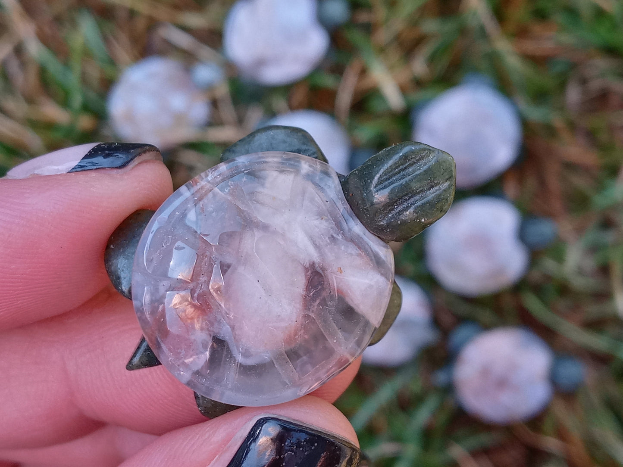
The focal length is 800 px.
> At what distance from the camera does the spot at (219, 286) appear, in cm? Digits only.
10.2
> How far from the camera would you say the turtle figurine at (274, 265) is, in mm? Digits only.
102
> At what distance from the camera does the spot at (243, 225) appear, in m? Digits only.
0.103
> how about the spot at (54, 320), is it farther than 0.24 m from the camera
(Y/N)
N
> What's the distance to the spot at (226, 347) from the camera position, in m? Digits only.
0.103
